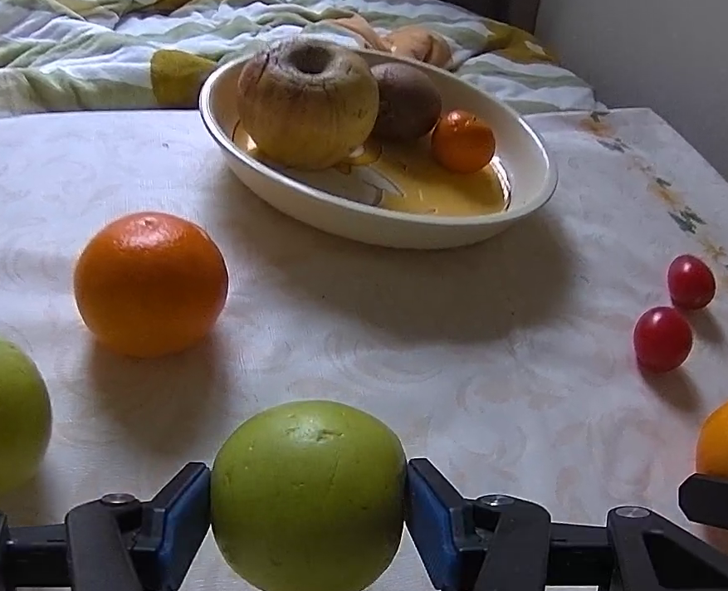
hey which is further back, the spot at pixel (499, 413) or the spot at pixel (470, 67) The spot at pixel (470, 67).
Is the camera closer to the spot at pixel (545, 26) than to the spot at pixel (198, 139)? No.
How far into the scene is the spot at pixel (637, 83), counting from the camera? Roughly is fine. 43 inches.
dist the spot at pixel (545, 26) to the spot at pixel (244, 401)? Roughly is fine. 56 inches.
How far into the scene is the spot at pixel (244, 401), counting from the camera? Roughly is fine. 8 inches.
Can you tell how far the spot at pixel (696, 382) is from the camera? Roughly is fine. 11 inches.
